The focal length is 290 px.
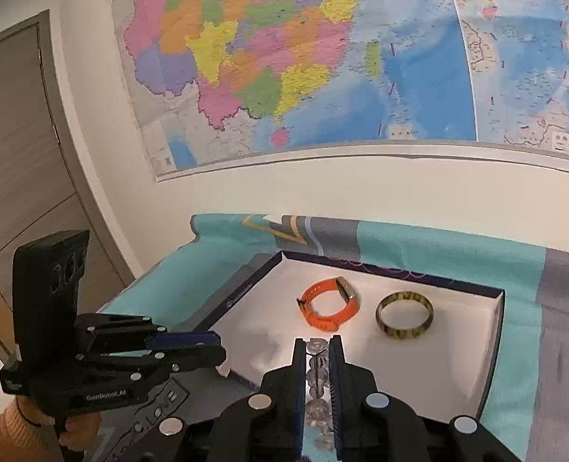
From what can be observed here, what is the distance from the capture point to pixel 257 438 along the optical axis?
0.202 feet

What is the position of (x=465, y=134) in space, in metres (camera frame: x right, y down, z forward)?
(0.192, -0.115, 0.257)

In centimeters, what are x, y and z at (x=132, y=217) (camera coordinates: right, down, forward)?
(-65.4, -7.9, 111.0)

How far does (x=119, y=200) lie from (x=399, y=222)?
47.09 inches

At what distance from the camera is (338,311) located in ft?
1.018

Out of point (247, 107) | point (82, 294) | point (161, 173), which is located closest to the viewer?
point (247, 107)

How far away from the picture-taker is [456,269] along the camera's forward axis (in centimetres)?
30.7

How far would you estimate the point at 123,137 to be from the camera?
0.808 meters

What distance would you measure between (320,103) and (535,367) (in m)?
0.391

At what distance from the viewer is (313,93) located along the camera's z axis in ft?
1.163

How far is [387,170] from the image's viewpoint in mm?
345

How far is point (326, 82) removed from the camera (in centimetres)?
33.5

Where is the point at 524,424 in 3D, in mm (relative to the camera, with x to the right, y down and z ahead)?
(185, 143, 122)

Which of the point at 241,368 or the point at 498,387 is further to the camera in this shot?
the point at 241,368

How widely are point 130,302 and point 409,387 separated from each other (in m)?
0.488

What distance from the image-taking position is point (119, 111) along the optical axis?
0.751m

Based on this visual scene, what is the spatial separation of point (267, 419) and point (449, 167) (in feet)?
1.055

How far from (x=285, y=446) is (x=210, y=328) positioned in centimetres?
28.6

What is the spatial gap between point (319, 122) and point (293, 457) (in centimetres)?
38.0

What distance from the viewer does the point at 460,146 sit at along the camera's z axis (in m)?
0.267

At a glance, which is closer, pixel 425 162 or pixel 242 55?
pixel 425 162

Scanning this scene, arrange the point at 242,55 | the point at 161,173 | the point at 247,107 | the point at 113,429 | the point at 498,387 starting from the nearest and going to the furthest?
the point at 498,387 → the point at 113,429 → the point at 242,55 → the point at 247,107 → the point at 161,173

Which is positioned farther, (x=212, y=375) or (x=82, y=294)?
(x=82, y=294)
